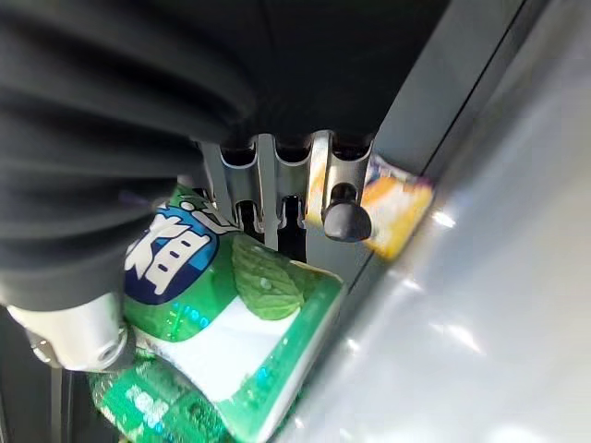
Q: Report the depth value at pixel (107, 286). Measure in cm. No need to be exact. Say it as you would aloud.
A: Seven centimetres
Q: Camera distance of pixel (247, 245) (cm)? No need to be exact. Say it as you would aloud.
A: Nine centimetres
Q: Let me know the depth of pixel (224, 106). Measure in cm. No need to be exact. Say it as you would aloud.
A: Six centimetres
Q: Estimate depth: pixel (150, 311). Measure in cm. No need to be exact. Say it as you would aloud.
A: Eight centimetres
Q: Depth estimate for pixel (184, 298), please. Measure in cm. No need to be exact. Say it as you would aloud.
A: Eight centimetres
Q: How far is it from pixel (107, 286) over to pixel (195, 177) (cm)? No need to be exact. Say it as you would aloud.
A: Eight centimetres
